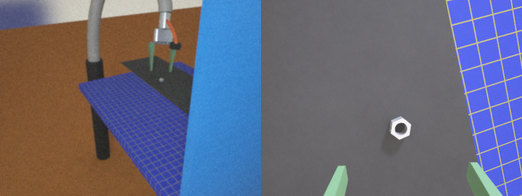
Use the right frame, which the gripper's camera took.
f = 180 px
Would pixel <463, 33> be more than 70 millimetres from the camera in this shot?
Answer: yes
Please give distance of the nut near <404, 131> from pixel <327, 99>.
Answer: 70 millimetres
Guess how far the nut near <404, 131> is from the lens.
Answer: 157 millimetres
Checking: how far is pixel <463, 33> from pixel <387, 162>?
Answer: 134 millimetres
How do pixel <387, 162> and pixel <278, 36> compare, which is closer to the camera?
Answer: pixel <278, 36>
Compute the norm of the vector from pixel <434, 69> to pixel <503, 29>.
Answer: 76 millimetres
